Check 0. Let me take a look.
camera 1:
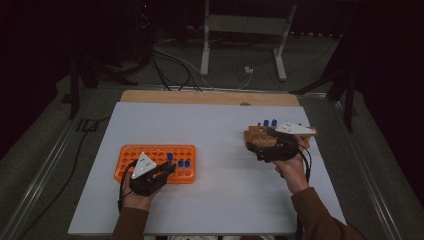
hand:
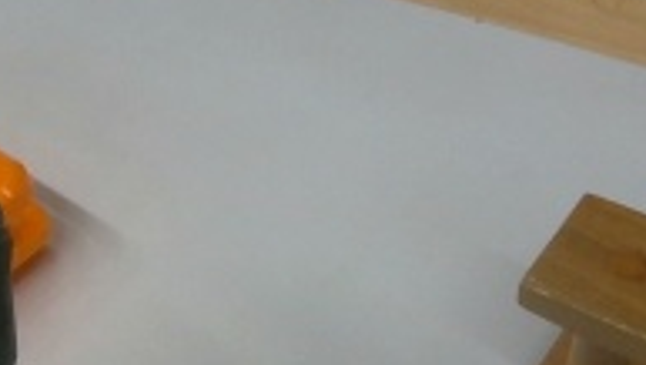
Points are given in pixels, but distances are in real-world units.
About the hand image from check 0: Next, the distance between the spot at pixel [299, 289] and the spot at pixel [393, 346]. roughly 4.4 centimeters
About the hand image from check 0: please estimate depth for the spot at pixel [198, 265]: roughly 29.4 centimeters
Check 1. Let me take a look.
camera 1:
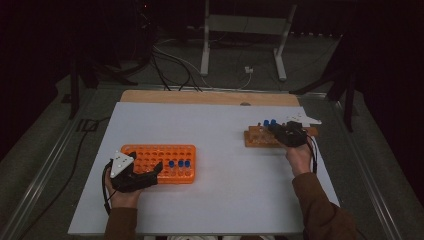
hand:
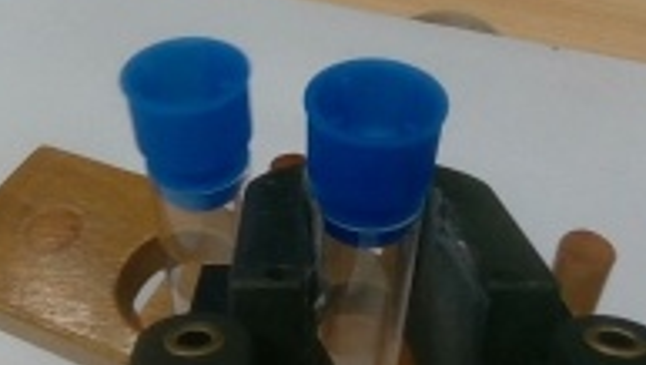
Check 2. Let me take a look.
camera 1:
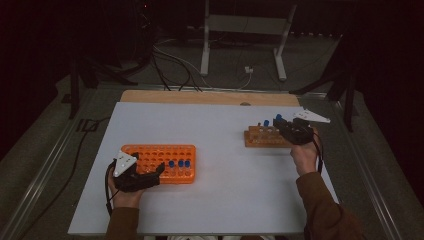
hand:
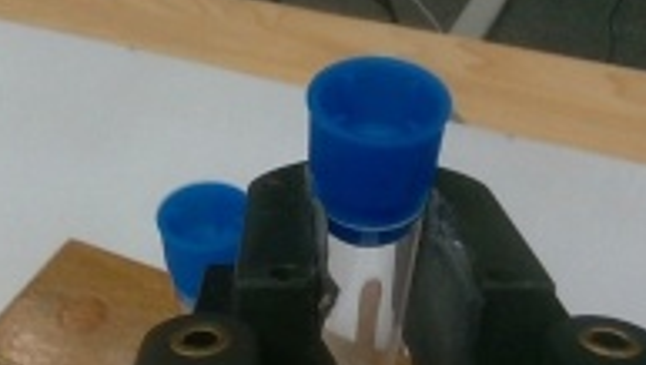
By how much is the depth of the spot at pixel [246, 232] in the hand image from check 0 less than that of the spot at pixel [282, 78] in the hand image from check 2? 9.1 centimeters
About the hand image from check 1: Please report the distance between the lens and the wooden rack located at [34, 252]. roughly 12.4 centimeters
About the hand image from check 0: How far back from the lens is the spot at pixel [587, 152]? roughly 31.6 centimeters
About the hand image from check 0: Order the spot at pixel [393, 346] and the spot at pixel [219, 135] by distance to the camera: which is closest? the spot at pixel [393, 346]
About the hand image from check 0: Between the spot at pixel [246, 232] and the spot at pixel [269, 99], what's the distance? roughly 9.1 centimeters
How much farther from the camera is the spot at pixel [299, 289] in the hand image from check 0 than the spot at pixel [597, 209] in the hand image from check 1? 4.8 centimeters
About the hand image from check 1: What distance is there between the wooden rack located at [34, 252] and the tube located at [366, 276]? roughly 6.9 centimeters
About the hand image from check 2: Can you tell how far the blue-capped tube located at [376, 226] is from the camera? roughly 8.0 centimeters
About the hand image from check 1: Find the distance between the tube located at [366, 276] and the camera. roughly 8.2 centimeters
